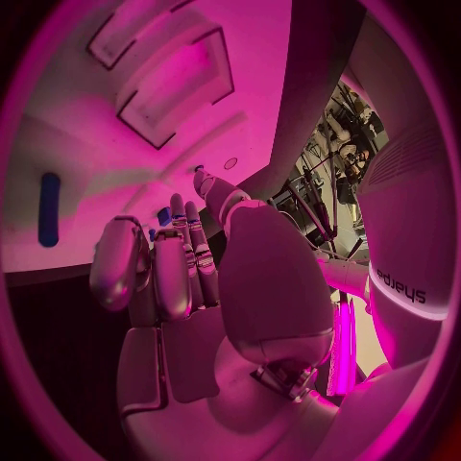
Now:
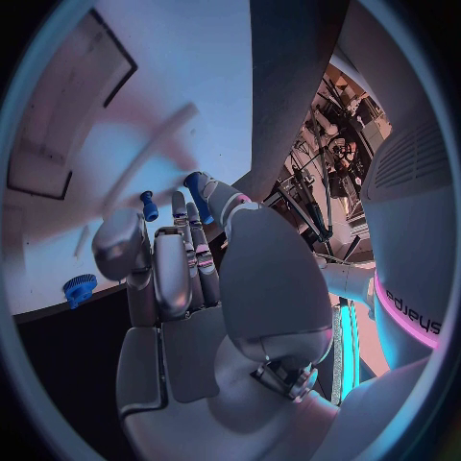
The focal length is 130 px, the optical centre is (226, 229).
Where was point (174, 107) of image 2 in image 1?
[233, 112]
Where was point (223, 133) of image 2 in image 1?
[256, 134]
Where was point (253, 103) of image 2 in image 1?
[278, 114]
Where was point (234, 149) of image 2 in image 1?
[261, 146]
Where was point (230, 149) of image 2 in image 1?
[257, 145]
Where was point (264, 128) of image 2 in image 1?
[283, 132]
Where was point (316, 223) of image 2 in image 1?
[322, 223]
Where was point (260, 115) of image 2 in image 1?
[282, 123]
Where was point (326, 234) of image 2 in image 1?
[330, 234]
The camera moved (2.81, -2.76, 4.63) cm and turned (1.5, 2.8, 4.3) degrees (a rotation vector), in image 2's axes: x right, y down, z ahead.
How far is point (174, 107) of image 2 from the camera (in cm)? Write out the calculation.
Match in image 1: (233, 112)
Lens distortion: too large to triangulate
Depth ≈ 6.5 cm
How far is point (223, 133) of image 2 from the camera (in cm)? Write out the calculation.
Match in image 1: (256, 134)
Lens distortion: too large to triangulate
Depth ≈ 11.5 cm
